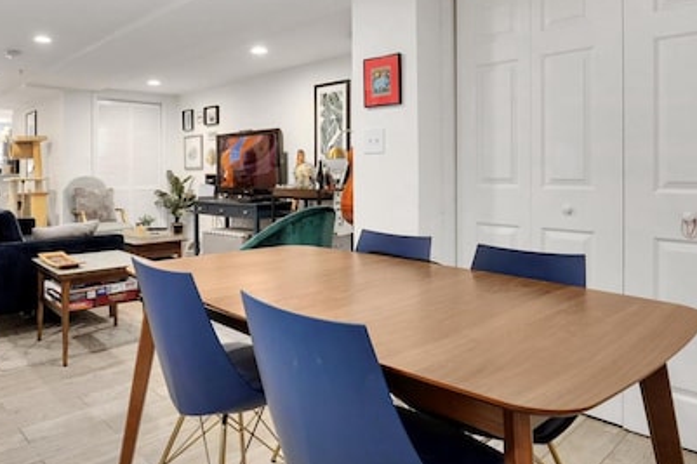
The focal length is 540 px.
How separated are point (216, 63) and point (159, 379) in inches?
141

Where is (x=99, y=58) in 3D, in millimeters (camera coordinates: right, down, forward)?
(-2448, -1704, 4863)

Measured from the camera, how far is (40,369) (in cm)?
292

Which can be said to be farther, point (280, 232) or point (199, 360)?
point (280, 232)

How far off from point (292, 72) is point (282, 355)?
516cm

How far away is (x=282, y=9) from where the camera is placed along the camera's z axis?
3.58 metres

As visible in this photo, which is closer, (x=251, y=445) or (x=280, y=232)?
(x=251, y=445)

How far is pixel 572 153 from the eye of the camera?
269 cm

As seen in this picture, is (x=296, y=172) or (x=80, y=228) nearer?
(x=80, y=228)

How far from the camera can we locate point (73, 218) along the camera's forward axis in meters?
6.50

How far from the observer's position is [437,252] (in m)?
3.08

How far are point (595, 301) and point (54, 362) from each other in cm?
286

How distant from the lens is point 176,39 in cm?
429

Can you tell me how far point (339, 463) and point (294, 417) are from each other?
0.36 ft

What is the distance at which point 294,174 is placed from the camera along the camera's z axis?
5.53m

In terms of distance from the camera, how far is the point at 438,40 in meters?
2.95

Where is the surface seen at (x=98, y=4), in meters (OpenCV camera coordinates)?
(-1.71, -1.55, 3.34)

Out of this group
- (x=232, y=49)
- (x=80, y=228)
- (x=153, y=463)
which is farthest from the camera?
(x=232, y=49)

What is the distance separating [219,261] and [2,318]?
292cm

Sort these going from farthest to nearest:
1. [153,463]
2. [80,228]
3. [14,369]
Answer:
[80,228], [14,369], [153,463]

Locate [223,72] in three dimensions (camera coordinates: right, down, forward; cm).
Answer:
(-144, -183, 584)

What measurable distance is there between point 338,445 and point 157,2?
10.9ft

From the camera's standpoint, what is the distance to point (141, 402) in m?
1.81
